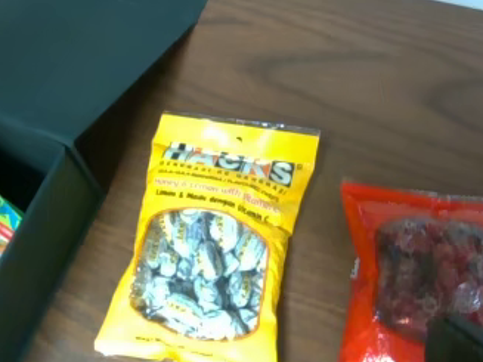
> Which side of the red snack packet seen at [436, 241] are the gripper jaws on in the image, right or left?
left
> Is the crinkly yellow packet seen at [191, 315] farther than 0.5 m from the gripper's fingertips by straight-line distance?
no
> Which way, up or down in the image, would the red snack packet seen at [436, 241] have to slide to end up at the crinkly yellow packet seen at [191, 315]?
down
